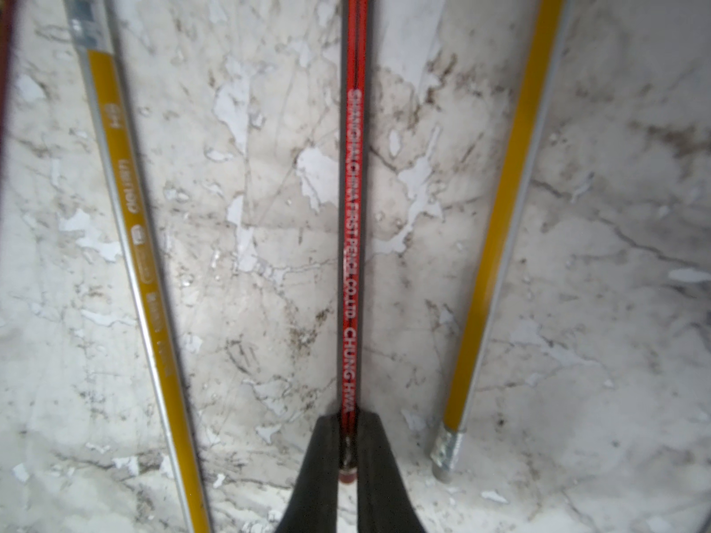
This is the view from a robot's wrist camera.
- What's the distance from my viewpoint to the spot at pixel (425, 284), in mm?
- The spot at pixel (425, 284) sits about 86 mm away.
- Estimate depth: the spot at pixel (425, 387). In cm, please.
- 9.5 cm, roughly.
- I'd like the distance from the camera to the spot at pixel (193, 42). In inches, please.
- I'd estimate 2.7 in.
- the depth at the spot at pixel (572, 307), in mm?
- Its depth is about 89 mm.
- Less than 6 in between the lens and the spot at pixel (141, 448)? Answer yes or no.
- yes
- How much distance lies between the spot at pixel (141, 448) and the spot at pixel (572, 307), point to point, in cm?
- Best guess: 14.5 cm.
